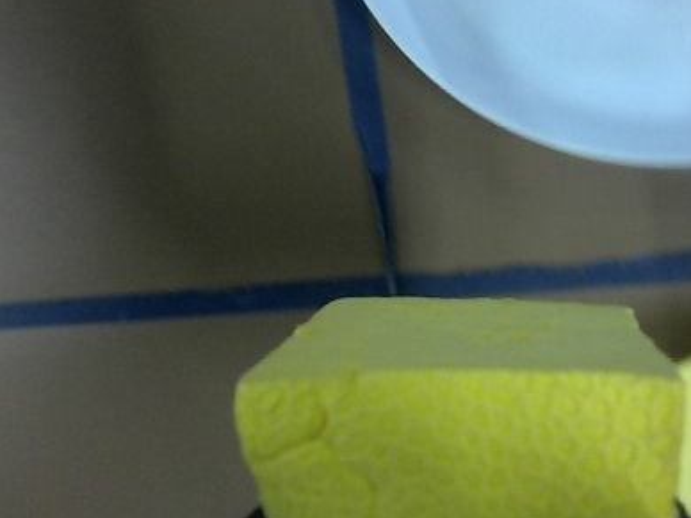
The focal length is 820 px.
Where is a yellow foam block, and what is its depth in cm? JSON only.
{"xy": [451, 454], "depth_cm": 11.8}
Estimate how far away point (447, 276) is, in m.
0.259
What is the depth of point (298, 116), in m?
0.254
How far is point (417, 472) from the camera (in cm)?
11.9
